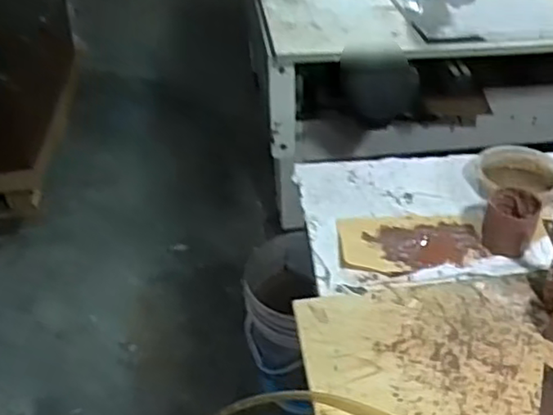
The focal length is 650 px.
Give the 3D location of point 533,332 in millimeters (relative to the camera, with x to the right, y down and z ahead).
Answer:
(284, 138, 693)

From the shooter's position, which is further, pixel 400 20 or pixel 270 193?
pixel 270 193

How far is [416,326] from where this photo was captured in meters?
0.705

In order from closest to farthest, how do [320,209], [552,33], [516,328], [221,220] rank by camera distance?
1. [516,328]
2. [320,209]
3. [552,33]
4. [221,220]

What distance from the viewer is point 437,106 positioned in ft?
5.756

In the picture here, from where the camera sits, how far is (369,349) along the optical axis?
2.245ft

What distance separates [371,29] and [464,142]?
64.7cm

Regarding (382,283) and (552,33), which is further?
(552,33)

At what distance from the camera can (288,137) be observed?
1381 mm

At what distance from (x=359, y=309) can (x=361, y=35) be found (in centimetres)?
77.2

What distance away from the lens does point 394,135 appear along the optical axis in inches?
74.26

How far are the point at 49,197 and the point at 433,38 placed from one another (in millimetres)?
1291

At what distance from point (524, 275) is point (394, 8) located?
864 mm

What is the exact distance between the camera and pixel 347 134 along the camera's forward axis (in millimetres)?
1905

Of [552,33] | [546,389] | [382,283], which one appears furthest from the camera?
[552,33]

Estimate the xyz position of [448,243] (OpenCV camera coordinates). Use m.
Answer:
(0.225, 0.047, 0.834)

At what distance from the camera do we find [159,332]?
1.731 metres

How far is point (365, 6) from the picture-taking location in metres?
1.465

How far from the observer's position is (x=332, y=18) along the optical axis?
55.31 inches

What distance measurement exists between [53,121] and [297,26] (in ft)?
3.806

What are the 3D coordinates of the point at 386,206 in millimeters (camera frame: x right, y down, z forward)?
(153, -1, 896)

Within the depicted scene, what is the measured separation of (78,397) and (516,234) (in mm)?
1264

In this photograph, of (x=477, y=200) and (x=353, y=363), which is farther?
(x=477, y=200)
